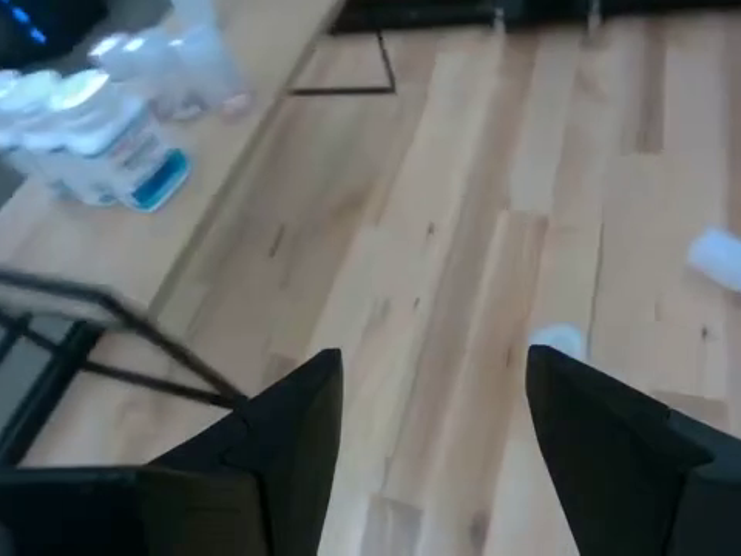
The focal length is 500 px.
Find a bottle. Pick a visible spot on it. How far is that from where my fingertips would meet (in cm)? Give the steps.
Where the fingertips would meet: pixel (434, 371), depth ≈ 11.0 cm
Bottle: pixel (116, 139), depth ≈ 30.3 cm
Forward = object depth − fingertip depth = 30.3 − 11.0 = 19.3 cm
Right of the fingertips ≈ -17.6 cm
Down from the fingertips ≈ -10.7 cm
Total distance = √(forward² + right² + down²) = √(19.3² + (-17.6)² + (-10.7)²) = 28.2 cm
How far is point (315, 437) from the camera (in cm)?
8.0
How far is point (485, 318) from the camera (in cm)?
40.5
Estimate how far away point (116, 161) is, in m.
0.31
